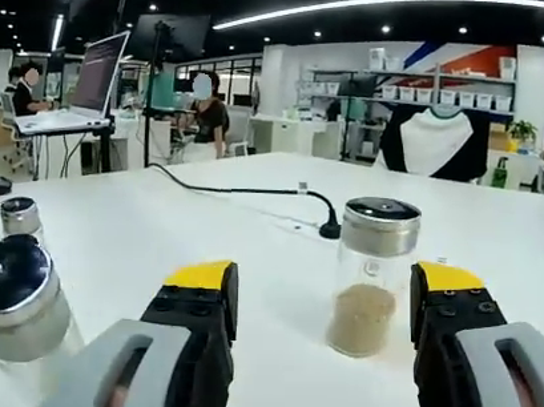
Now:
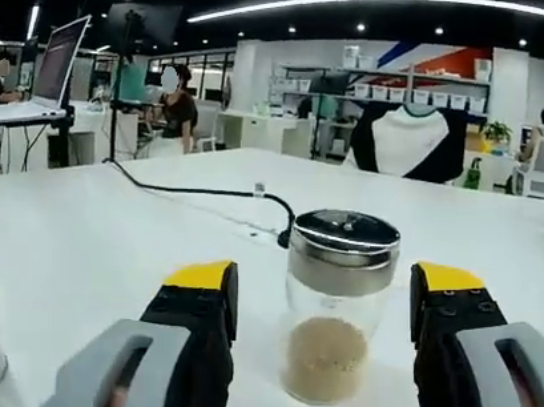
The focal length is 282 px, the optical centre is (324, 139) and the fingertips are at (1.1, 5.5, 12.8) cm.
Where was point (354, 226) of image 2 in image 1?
[388, 208]
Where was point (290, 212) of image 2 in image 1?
[330, 206]
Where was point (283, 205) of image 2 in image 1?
[325, 201]
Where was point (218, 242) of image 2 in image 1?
[267, 236]
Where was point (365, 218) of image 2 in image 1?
[396, 203]
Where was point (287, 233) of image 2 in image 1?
[329, 223]
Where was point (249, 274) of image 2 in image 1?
[295, 260]
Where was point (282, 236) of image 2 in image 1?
[324, 227]
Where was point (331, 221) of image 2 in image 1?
[371, 205]
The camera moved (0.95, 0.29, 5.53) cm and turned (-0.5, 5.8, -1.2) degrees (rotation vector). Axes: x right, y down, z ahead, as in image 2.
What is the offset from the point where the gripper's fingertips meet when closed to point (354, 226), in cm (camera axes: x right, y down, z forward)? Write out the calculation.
In image 1: (388, 208)
Lens distortion: small
Corrected for the turn = (388, 208) rotated by (0.5, -5.8, 1.2) degrees = (357, 205)
Disparity in y = 205 - 226 = -21 px
Pixels from centre = 205 - 139 = 66 px
Depth = (focal length * move down - pixels from centre * move ahead) / disparity = (282 * 0.29 - 66 * 5.53) / (-21) = (81.78 - 364.98) / (-21) = -283.2 / (-21) = 13.5 cm
Right of the camera ≈ 1.5 cm
Down from the camera ≈ 4.4 cm
Offset = (right, down, depth) - fingertips = (1.5, 4.4, 13.5) - (1.1, 5.5, 12.8) = (0.4, -1.1, 0.7) cm
Between the fingers? maybe
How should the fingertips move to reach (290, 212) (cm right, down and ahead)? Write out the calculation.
In image 1: (330, 206)
Lens distortion: too large to triangulate
Depth by eye ≈ 33.9 cm
Right of the camera ≈ -4.2 cm
Down from the camera ≈ 9.0 cm
Offset = (right, down, depth) - fingertips = (-4.2, 9.0, 33.9) - (1.1, 5.5, 12.8) = (-5.3, 3.5, 21.1) cm
Between the fingers? no
